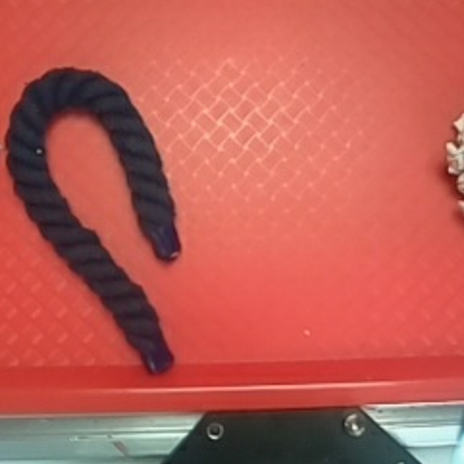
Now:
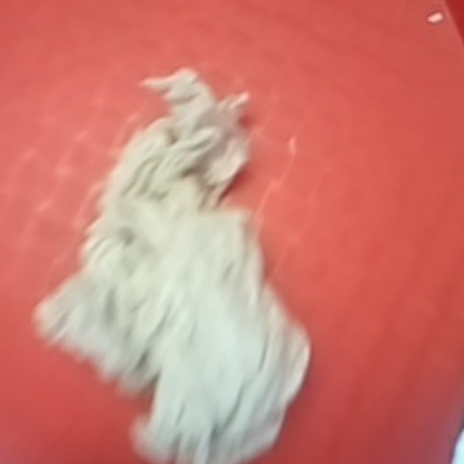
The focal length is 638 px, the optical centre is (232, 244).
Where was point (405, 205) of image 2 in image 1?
out of view
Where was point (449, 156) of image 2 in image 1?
out of view
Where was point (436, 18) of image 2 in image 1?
out of view
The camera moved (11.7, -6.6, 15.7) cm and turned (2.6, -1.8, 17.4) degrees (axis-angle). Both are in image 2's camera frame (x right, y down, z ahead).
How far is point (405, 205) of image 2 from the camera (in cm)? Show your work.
Match in image 1: out of view, so can't triangulate
Depth: about 12.8 cm
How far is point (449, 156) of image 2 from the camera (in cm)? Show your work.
Match in image 1: out of view, so can't triangulate
Depth: about 12.9 cm
